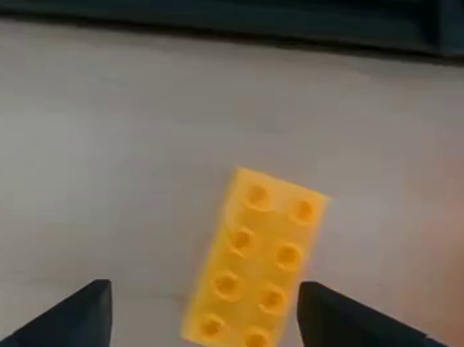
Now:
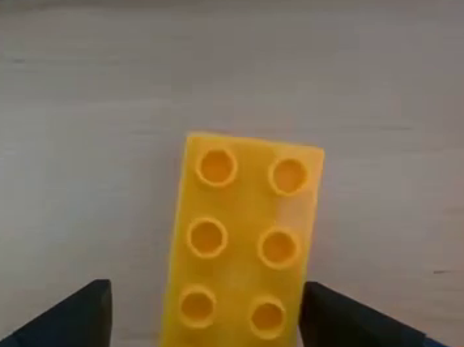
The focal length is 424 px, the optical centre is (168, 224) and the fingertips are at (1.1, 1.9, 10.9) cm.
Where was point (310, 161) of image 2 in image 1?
[318, 205]
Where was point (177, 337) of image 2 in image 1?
[208, 303]
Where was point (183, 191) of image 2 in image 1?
[230, 207]
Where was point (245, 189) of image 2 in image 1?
[272, 215]
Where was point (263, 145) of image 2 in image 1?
[290, 188]
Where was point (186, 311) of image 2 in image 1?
[219, 287]
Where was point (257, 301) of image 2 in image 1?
[267, 289]
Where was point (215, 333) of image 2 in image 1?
[234, 304]
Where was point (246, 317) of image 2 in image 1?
[257, 298]
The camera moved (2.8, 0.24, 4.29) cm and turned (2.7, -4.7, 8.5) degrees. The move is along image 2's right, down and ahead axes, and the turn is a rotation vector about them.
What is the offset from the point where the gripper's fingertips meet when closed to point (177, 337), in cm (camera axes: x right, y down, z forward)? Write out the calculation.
Same point in image 1: (208, 303)
Lens distortion: small
Corrected for the turn = (208, 303) rotated by (-2.7, 4.7, -8.5) degrees = (257, 315)
Shift in x = 257 - 177 = 80 px
Pixels from centre = 257 - 168 = 89 px
Depth = (focal length × move right - pixels from centre × move ahead) / shift = (424 × 2.8 - 89 × 4.29) / 80 = (1187.2 - 381.81) / 80 = 805.39 / 80 = 10.1 cm
Right of the camera = (x - centre x) × depth / focal length = (177 - 168) × 10.1 / 424 = 0.2 cm
Down from the camera = (y - centre y) × depth / focal length = (337 - 224) × 10.1 / 424 = 2.7 cm
Offset = (right, down, depth) - fingertips = (0.2, 2.7, 10.1) - (1.1, 1.9, 10.9) = (-0.9, 0.8, -0.8) cm
Is that point where the fingertips would close? yes
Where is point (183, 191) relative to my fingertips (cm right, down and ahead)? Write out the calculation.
Same point in image 1: (230, 207)
Lens distortion: small
Corrected for the turn = (230, 207) rotated by (-2.7, 4.7, -8.5) degrees = (264, 215)
Shift in x = 264 - 183 = 81 px
Pixels from centre = 264 - 168 = 96 px
Depth = (focal length × move right - pixels from centre × move ahead) / shift = (424 × 2.8 - 96 × 4.29) / 81 = (1187.2 - 411.84) / 81 = 775.36 / 81 = 9.6 cm
Right of the camera = (x - centre x) × depth / focal length = (183 - 168) × 9.6 / 424 = 0.3 cm
Down from the camera = (y - centre y) × depth / focal length = (191 - 224) × 9.6 / 424 = -0.7 cm
Offset = (right, down, depth) - fingertips = (0.3, -0.7, 9.6) - (1.1, 1.9, 10.9) = (-0.8, -2.6, -1.3) cm
Is that point where the fingertips would close? no
